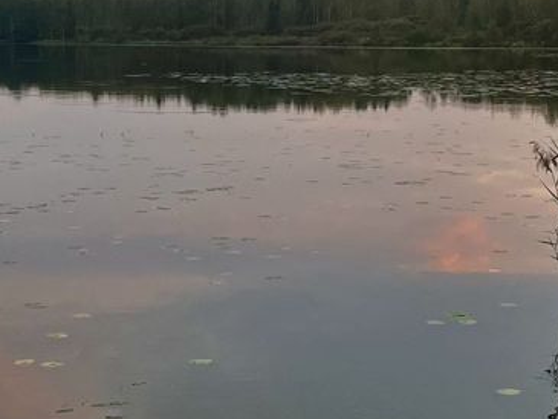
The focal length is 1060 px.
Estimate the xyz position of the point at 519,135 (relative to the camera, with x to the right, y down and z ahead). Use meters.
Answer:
(5.85, -1.82, 26.02)

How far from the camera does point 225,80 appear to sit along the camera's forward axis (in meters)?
50.9

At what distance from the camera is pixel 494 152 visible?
22.7m

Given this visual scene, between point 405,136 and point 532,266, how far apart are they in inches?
540

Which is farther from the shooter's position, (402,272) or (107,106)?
(107,106)

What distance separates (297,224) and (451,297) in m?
4.30

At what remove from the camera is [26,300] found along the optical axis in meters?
10.9

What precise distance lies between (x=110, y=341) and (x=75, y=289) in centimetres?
195

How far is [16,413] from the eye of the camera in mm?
7752

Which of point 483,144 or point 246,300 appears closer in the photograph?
point 246,300

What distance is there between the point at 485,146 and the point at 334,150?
3434mm

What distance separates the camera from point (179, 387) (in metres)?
8.41

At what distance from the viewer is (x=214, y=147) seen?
23.9 meters

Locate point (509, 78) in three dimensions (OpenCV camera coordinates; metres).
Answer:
(11.13, -6.32, 51.22)

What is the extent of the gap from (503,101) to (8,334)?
94.5 feet

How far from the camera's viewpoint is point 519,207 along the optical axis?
1632 centimetres

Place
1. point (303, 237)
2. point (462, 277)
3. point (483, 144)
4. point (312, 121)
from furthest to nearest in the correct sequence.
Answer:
point (312, 121) → point (483, 144) → point (303, 237) → point (462, 277)

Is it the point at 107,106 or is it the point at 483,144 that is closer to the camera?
the point at 483,144

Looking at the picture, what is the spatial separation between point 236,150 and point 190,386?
15.1 metres

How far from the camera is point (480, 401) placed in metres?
8.19

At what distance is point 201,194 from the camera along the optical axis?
1747cm

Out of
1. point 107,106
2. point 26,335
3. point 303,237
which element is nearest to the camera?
point 26,335

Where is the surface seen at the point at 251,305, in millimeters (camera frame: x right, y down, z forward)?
(-280, 958, 10826)
